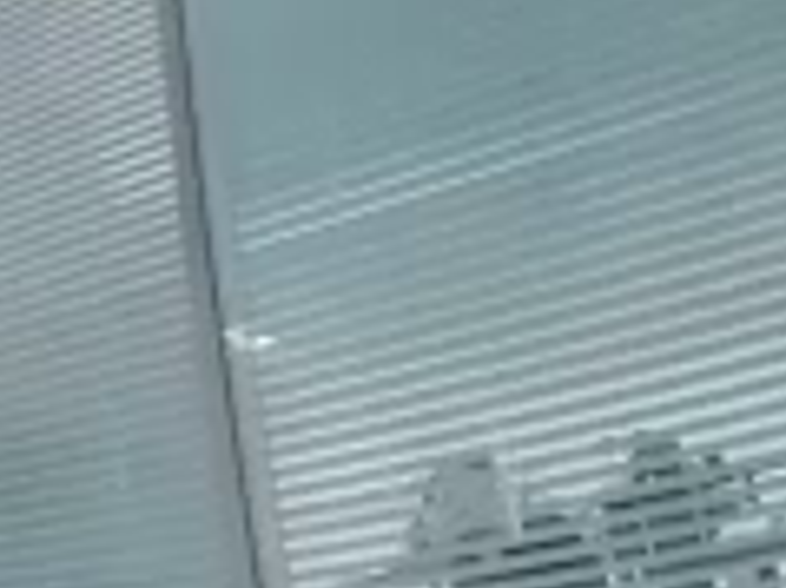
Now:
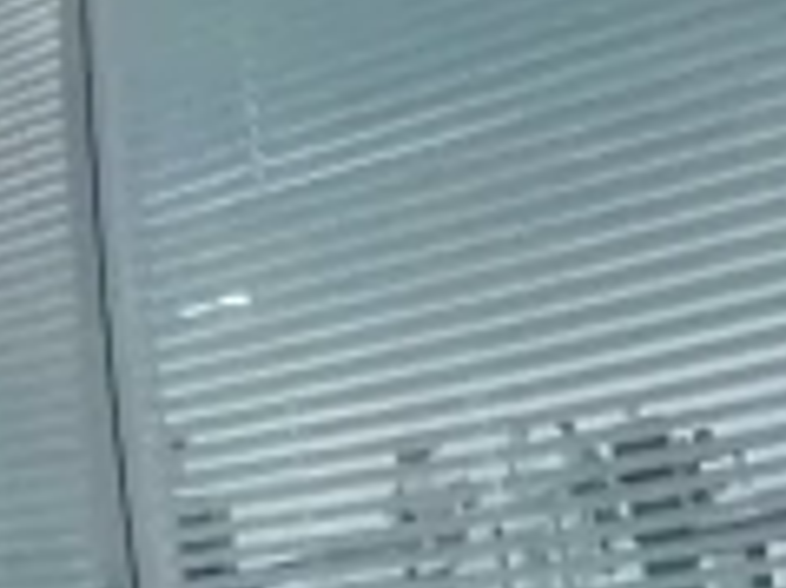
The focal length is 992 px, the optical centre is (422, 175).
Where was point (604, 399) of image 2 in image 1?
[631, 435]
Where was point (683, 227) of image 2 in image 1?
[693, 300]
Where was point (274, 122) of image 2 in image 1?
[363, 219]
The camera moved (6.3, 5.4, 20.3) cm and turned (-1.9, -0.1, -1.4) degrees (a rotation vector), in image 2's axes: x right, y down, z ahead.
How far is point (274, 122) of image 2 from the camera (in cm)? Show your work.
In image 1: (363, 219)
Lens distortion: small
Without the rotation = (363, 219) rotated by (1.9, 0.1, 1.4) degrees = (364, 185)
Parallax in x = 364 − 274 = 90 px
Pixels from centre = 364 − 422 = -58 px
Depth = (focal length × move right − pixels from centre × move ahead) ÷ parallax = (992 × 6.3 − (-58) × 20.3) ÷ 90 = (6249.6 − (-1177.4)) ÷ 90 = 7427 ÷ 90 = 82.5 cm
